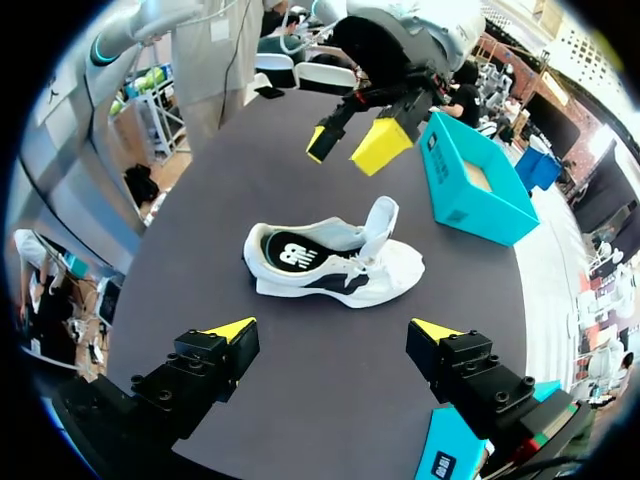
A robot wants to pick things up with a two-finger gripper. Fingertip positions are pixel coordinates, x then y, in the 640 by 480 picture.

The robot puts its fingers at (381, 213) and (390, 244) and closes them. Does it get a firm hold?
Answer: No

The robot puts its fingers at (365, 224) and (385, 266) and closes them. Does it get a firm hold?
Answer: Yes

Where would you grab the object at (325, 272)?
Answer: [[364, 218], [405, 231]]

